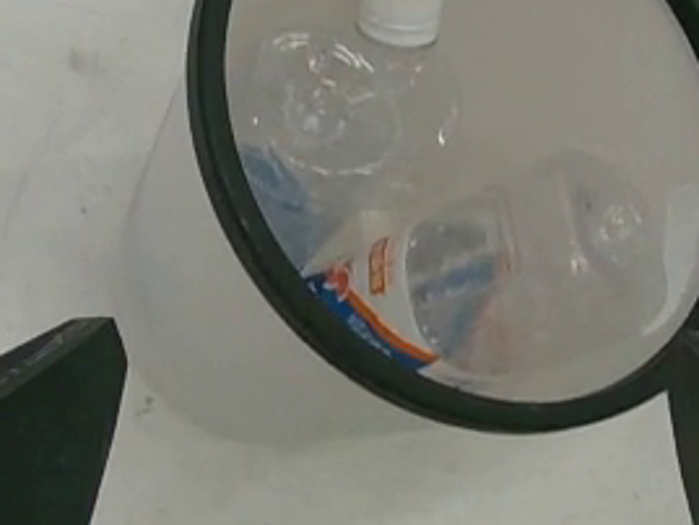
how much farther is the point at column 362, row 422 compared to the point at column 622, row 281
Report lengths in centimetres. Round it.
20 cm

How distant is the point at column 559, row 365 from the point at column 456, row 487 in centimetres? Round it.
24 cm

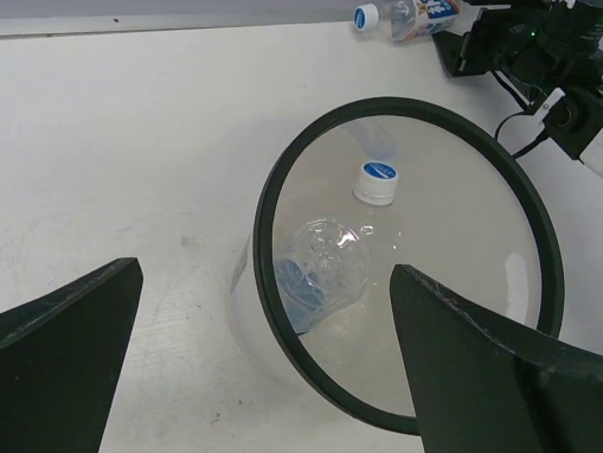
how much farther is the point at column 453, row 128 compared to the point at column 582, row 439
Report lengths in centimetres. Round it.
25 cm

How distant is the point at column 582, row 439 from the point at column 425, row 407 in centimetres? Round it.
6 cm

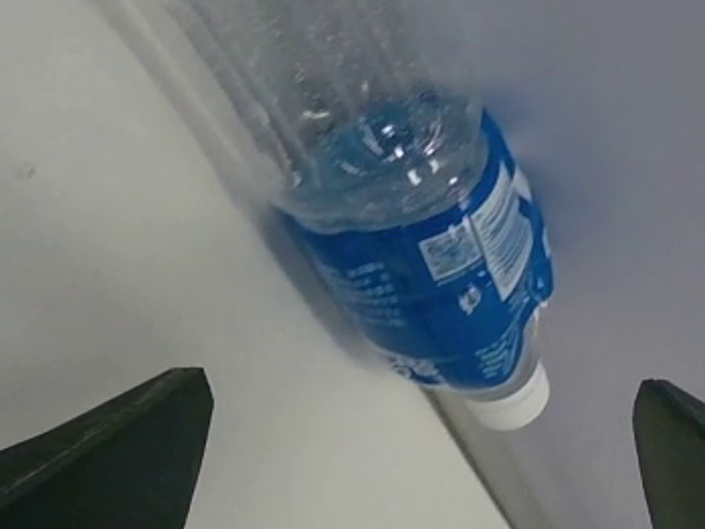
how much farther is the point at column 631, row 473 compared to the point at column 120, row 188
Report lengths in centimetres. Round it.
12 cm

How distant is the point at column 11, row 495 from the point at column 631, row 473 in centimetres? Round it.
28 cm

